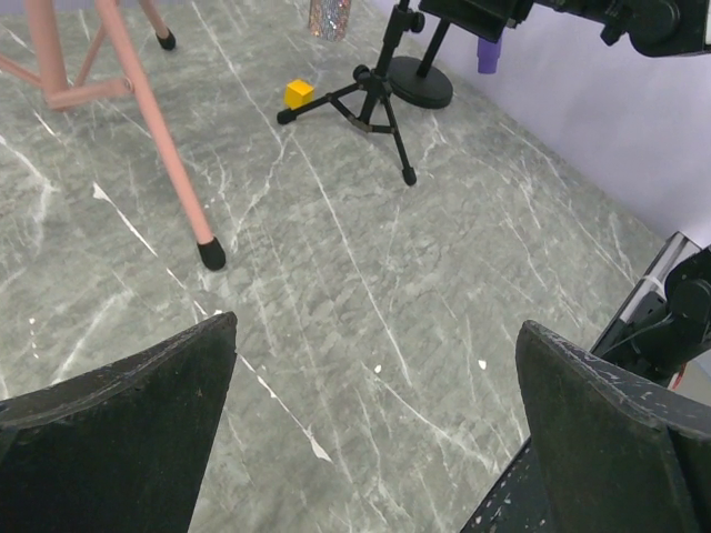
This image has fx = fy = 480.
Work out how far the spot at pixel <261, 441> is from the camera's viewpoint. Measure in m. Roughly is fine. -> About 0.35 metres.
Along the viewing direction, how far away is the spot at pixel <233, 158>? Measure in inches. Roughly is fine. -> Approximately 21 inches.
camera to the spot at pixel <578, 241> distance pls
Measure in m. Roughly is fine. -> Looks like 0.62 metres.
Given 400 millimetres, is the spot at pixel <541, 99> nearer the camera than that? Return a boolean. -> false
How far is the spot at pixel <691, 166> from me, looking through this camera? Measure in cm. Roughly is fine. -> About 65 centimetres from the camera.
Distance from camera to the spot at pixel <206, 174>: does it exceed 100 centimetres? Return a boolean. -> false
